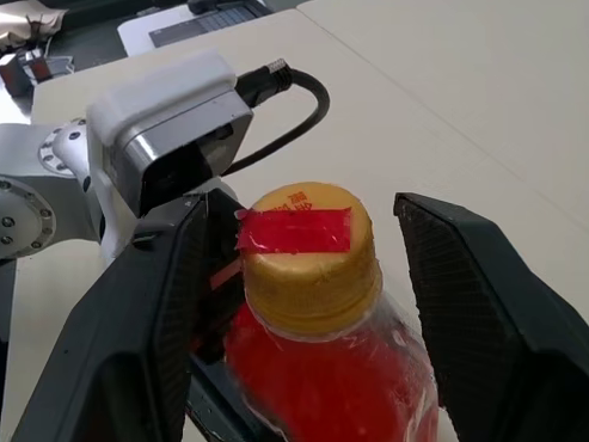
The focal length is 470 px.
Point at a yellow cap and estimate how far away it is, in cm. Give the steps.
Pixel: (311, 294)
Edges: (243, 268), (373, 250)
Apparent size = sqrt((373 - 243)**2 + (268 - 250)**2) = 131 px
True size ~ 2.6 cm
Depth = focal length * true size / apparent size = 470 * 2.6 / 131 = 9.3 cm
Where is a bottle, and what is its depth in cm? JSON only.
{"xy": [324, 360], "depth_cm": 10.7}
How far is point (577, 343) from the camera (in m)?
0.060
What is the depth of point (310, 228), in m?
0.094
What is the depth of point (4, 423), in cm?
27.4
